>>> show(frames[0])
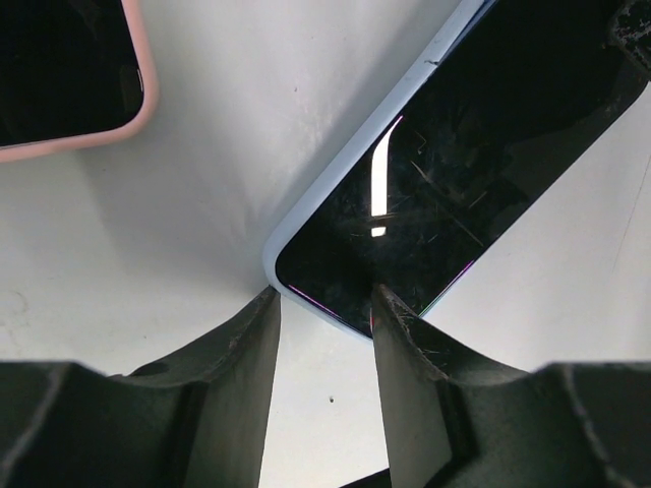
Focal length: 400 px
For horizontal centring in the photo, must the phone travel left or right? left
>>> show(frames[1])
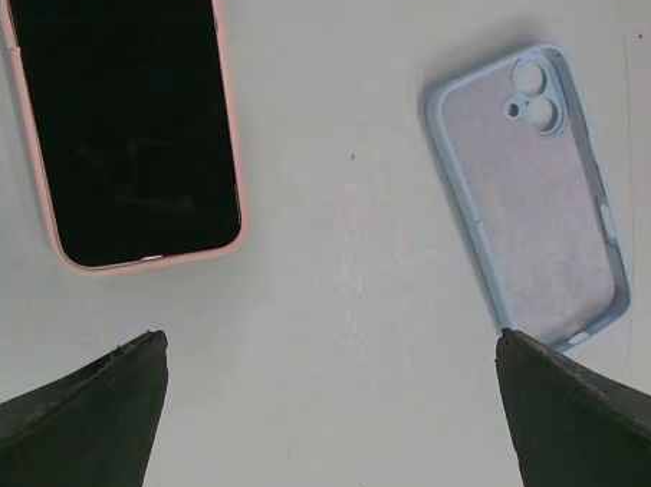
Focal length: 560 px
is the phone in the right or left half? left
